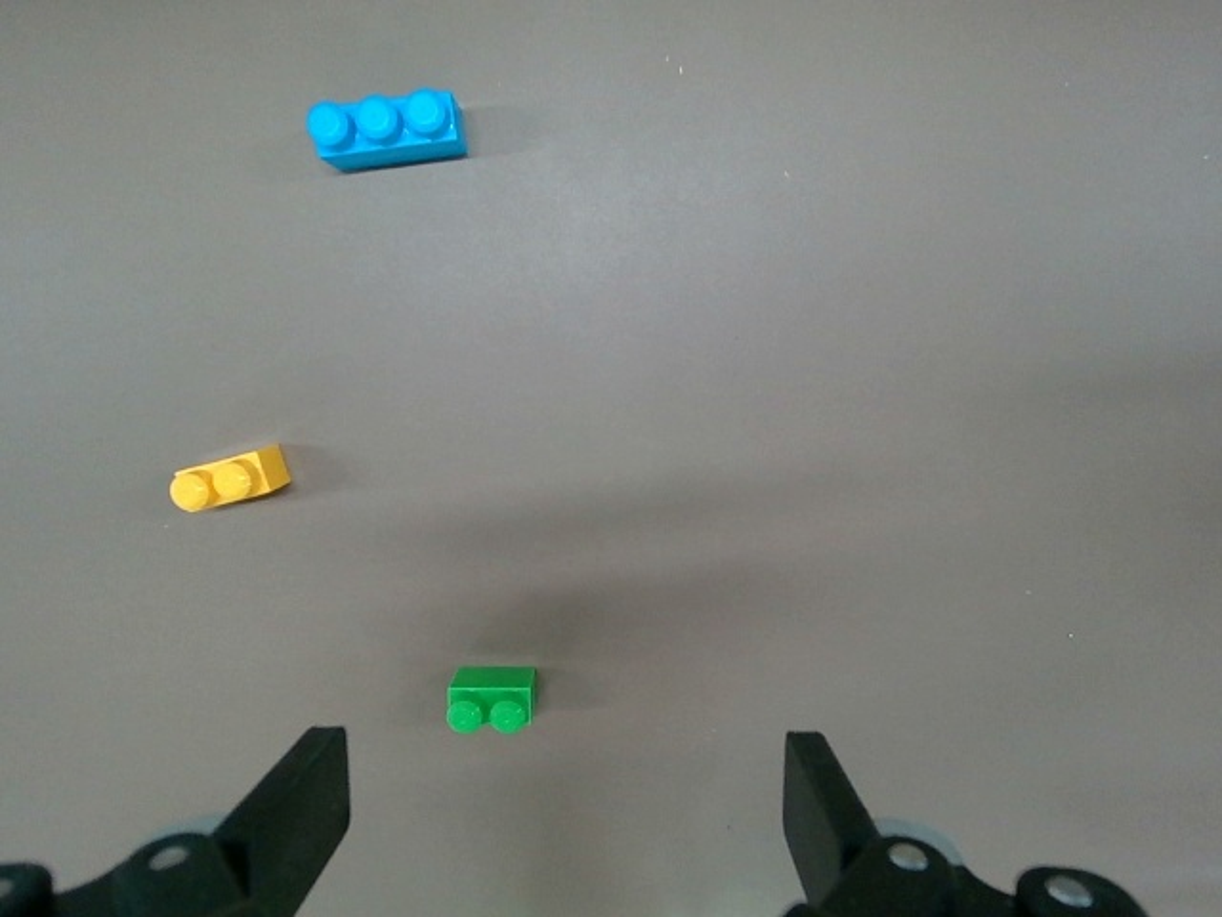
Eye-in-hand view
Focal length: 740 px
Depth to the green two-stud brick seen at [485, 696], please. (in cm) Around 55.6 cm.
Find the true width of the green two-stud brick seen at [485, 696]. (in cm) It's about 6.5 cm across.
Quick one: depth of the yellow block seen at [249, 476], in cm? That's 51.8 cm.
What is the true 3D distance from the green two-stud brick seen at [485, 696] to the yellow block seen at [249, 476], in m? About 0.234 m.
